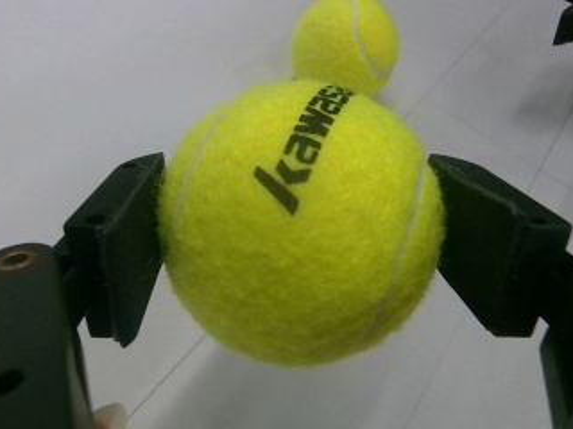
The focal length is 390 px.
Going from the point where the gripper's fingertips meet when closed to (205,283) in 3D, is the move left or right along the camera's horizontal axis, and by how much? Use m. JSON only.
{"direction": "left", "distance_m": 0.018}

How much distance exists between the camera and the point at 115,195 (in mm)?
84

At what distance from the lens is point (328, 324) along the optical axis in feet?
0.27

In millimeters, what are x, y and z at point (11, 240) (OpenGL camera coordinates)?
(-131, -12, -178)

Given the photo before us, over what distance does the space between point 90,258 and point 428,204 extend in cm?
7.3

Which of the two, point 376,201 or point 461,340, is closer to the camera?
point 376,201

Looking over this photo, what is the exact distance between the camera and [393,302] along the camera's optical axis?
8.5cm

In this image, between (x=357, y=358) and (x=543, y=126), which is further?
(x=543, y=126)

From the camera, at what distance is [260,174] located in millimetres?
80

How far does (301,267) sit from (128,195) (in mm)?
41

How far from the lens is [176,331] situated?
17.1 centimetres

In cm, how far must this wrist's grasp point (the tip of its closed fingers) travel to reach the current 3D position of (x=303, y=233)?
3.1

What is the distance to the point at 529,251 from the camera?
0.08 m

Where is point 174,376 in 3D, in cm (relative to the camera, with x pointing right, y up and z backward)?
(-4.7, -6.9, -16.2)

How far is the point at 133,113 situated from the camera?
23.3cm

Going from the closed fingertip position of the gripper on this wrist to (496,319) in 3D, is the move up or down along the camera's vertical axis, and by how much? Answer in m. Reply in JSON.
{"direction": "down", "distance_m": 0.027}

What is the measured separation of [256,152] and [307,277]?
0.03 metres

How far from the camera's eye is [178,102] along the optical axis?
0.24m

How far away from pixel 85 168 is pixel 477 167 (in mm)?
190

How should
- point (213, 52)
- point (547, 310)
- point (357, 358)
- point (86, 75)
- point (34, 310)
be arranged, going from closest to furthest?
1. point (34, 310)
2. point (547, 310)
3. point (357, 358)
4. point (86, 75)
5. point (213, 52)

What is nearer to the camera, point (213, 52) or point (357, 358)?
point (357, 358)

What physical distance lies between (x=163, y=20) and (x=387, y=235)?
0.28 meters

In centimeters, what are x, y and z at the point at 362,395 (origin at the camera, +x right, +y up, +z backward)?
(3.3, -8.0, -17.3)

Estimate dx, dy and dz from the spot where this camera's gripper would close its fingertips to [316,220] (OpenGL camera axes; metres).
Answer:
(0.006, -0.006, 0.030)

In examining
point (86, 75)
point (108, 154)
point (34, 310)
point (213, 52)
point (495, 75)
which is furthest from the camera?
point (495, 75)

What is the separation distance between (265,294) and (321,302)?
0.01m

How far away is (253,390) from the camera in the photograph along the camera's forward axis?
0.542 feet
